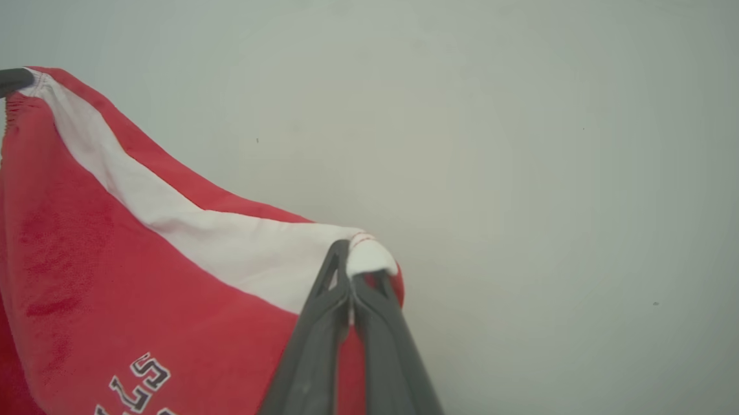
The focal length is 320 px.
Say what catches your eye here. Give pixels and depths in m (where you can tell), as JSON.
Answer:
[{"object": "white band", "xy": [207, 241]}, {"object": "plain pale wall", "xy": [532, 145], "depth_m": 0.369}, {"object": "red shorts", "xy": [77, 286]}]

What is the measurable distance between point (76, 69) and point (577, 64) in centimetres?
82.9

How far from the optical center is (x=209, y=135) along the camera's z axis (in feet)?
1.718

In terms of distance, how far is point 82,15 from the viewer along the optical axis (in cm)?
56.9

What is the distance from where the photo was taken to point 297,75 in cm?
45.2

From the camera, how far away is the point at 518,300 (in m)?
0.410

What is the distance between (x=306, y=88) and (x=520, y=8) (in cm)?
27.1

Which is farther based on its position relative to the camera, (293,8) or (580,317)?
(293,8)

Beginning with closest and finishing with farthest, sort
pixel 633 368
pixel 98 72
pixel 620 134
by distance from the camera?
pixel 620 134
pixel 633 368
pixel 98 72

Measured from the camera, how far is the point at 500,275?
1.348ft

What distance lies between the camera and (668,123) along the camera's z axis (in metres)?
0.325

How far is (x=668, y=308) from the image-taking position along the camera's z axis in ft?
1.153

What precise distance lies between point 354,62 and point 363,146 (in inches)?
4.09

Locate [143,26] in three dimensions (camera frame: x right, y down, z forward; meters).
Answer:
(-0.369, -0.297, 0.528)

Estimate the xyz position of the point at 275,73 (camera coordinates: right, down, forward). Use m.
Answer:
(-0.133, -0.188, 0.463)

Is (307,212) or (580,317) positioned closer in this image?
(580,317)

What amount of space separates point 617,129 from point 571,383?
0.328m

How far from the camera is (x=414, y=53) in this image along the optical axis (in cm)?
39.5
